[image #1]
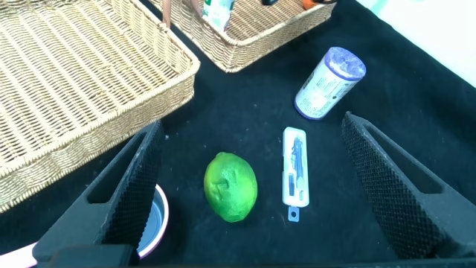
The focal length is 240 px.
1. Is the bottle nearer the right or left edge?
Right.
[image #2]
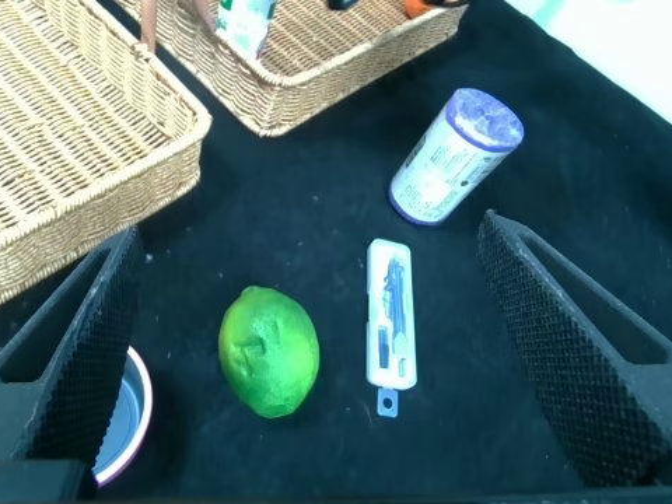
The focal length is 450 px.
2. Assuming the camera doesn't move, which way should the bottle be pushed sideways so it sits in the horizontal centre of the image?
Left.
